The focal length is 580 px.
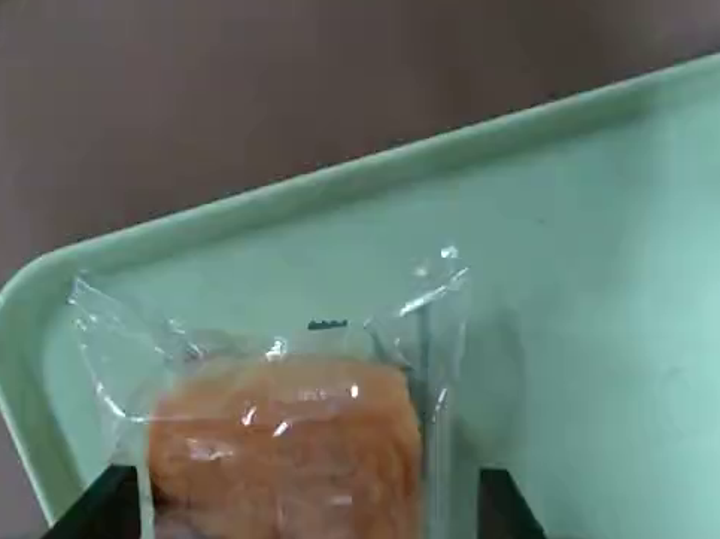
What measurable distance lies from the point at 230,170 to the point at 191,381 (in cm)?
6.7

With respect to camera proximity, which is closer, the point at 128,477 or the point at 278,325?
the point at 128,477

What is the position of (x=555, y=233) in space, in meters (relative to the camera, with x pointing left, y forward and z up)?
(-0.062, 0.186, 0.012)

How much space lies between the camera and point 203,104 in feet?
0.581

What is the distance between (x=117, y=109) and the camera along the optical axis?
17.6cm

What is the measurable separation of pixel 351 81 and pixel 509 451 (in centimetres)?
13.1

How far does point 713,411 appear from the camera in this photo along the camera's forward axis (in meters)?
0.196

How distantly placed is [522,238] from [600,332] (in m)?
0.041

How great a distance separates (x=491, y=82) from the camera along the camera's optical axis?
0.592ft

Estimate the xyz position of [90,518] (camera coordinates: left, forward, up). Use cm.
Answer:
(5.4, 11.1, -5.0)

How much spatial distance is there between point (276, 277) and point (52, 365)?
78 mm

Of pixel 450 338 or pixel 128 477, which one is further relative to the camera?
pixel 450 338

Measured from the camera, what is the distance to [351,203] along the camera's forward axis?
0.181 m

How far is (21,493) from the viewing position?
0.188m

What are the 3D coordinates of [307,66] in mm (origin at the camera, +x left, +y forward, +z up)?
(16, 177, 62)

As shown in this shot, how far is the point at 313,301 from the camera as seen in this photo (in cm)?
18.5

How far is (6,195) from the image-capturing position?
0.582 ft

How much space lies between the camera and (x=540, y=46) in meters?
0.180

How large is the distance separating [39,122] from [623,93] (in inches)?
7.04
